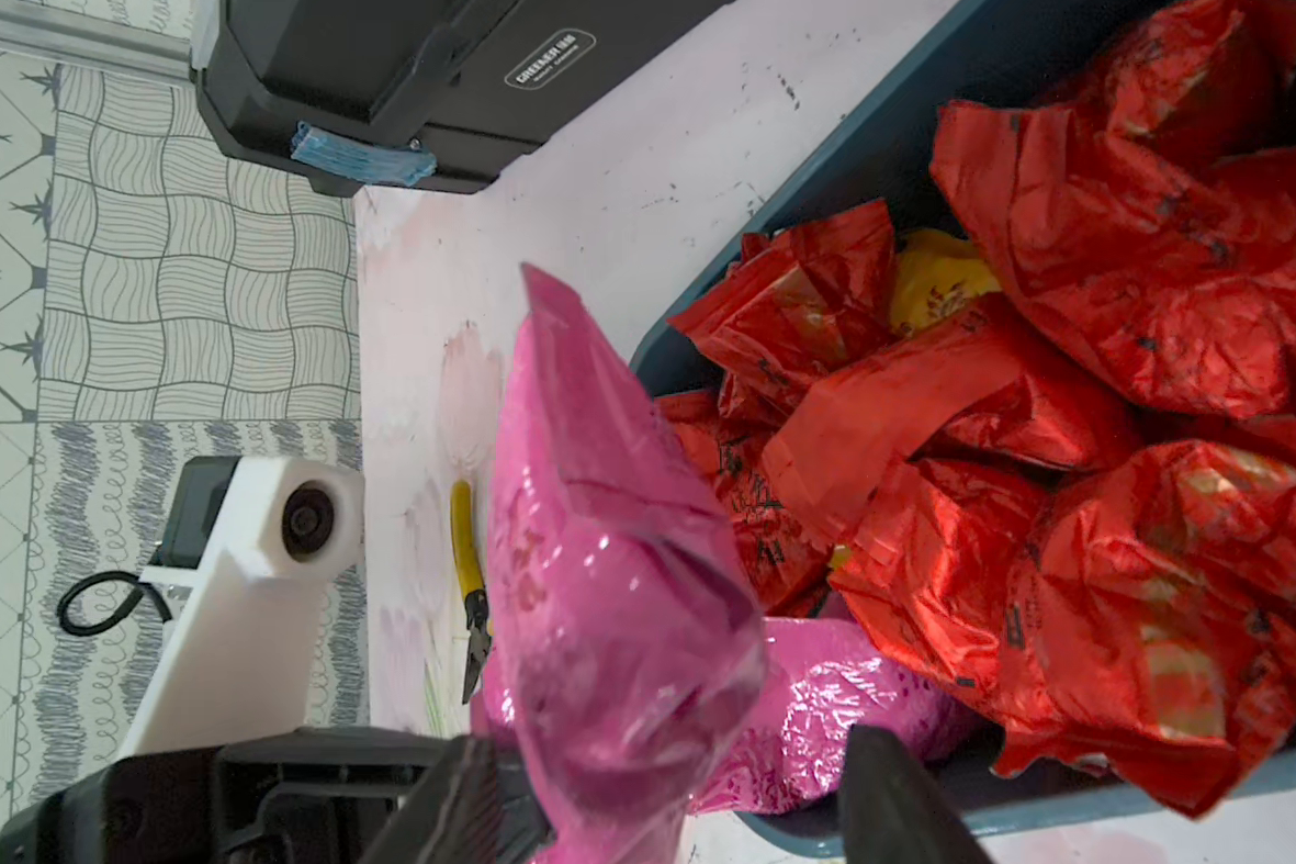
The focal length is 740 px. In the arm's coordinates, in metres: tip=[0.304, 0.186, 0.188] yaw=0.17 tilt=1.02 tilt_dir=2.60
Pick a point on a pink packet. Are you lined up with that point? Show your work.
Pink packet: at (836, 685)
Going straight down, the gripper lands at: (1031, 648)
Gap right in the image ~ -0.068 m
Gap up in the image ~ -0.026 m
Image right, in the arm's axes = (cos(yaw), sin(yaw)) = (cos(0.17), sin(0.17)) = (0.986, 0.169)
Image up, in the arm's axes = (-sin(yaw), cos(yaw)) = (-0.169, 0.986)
Move = gap right * image right + gap up * image up = -0.068 * (0.986, 0.169) + (-0.026) * (-0.169, 0.986) = (-0.063, -0.037) m
Target = tip + move = (0.304, 0.186) + (-0.063, -0.037) = (0.241, 0.149) m
Distance to move = sqrt((-0.063)**2 + (-0.037)**2) = 0.073 m
Lined up (within 0.02 m)? 0.073 >= 0.02, so no
